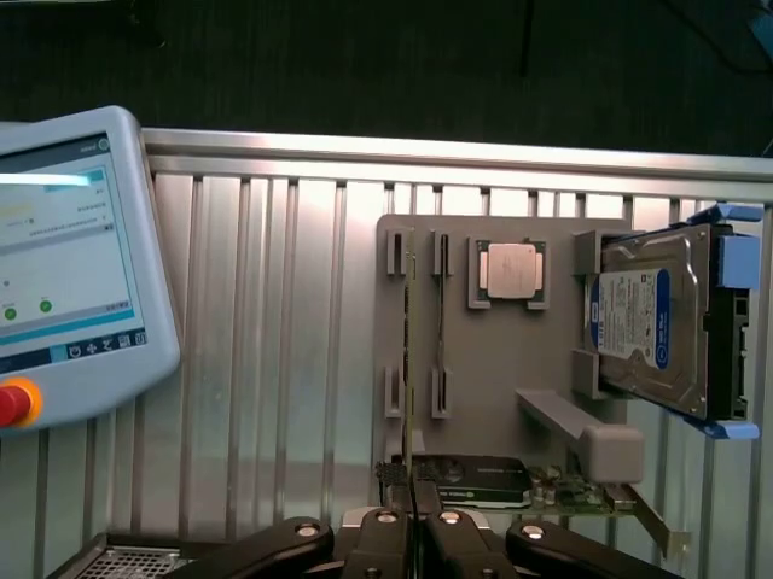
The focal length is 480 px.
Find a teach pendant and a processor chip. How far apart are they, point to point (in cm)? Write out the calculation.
Teach pendant: at (73, 264), depth ≈ 35.7 cm
Processor chip: at (509, 267), depth ≈ 37.3 cm
Gap in the image plane ≈ 33.4 cm
Depth gap = 37.3 − 35.7 = 1.6 cm
Total distance = √(gap in the image plane² + depth gap²) = √(33.4² + 1.6²) = 33.4 cm
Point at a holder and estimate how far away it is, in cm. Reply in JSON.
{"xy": [483, 361], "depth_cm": 38.5}
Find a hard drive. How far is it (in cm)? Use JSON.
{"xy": [652, 320], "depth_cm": 28.5}
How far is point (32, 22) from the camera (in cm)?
123.6
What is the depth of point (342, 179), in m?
0.394
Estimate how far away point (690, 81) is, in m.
1.270
